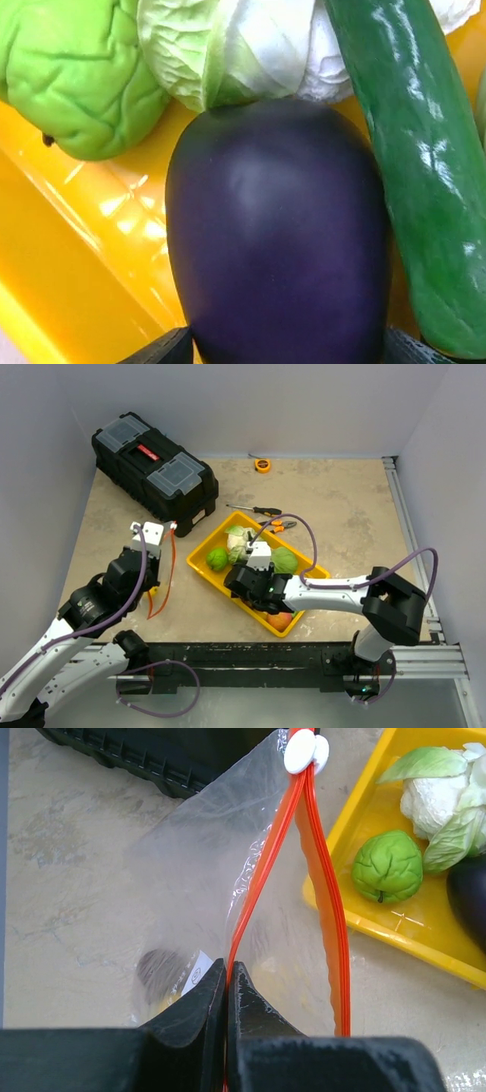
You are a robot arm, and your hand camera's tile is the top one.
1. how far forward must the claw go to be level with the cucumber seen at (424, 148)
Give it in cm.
1.7 centimeters
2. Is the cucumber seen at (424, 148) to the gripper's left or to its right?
right
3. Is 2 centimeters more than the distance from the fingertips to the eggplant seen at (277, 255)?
no
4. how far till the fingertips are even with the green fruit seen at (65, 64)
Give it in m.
0.063 meters
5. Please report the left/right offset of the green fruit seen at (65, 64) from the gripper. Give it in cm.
left 7.1 centimeters
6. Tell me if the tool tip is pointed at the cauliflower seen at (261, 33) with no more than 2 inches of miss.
no
